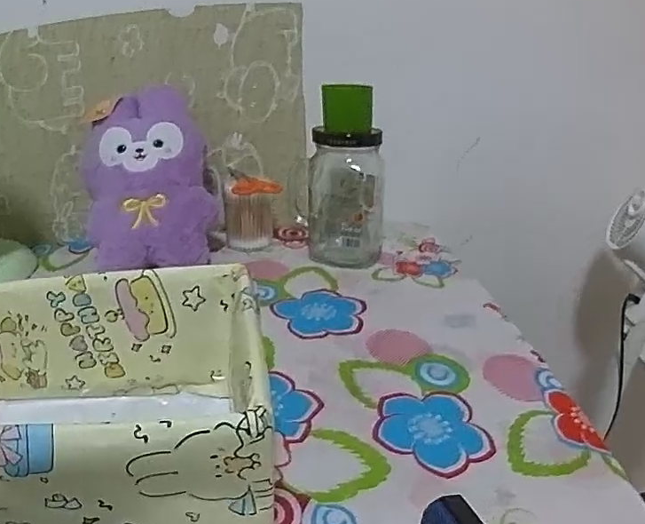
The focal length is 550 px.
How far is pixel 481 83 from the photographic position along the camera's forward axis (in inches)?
26.32

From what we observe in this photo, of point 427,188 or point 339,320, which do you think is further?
point 427,188

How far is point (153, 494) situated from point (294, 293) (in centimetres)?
32.8

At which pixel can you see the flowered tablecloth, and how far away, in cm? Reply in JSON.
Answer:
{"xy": [428, 421], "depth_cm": 34.6}

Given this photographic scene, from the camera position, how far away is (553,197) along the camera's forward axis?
0.739m

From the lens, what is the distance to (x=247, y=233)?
613 millimetres

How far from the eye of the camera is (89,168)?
1.804ft

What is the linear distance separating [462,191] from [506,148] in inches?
3.43

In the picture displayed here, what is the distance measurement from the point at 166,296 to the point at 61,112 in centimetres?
40.9

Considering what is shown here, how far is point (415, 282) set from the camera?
547 mm

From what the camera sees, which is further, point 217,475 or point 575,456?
point 575,456

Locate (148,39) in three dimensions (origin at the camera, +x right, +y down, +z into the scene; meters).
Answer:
(-0.190, -0.269, 0.587)

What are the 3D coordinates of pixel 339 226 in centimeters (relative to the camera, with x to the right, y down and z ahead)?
(1.8, -3.7, 55.8)

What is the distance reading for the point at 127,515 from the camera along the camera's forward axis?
0.196 meters

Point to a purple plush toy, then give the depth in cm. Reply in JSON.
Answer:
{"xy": [150, 182], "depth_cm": 53.3}

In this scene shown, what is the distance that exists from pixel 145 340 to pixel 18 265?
32.3 centimetres

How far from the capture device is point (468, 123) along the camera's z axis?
686mm

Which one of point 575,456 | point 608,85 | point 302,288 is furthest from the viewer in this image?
point 608,85

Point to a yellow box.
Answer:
(65,413)

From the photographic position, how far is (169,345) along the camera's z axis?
327mm
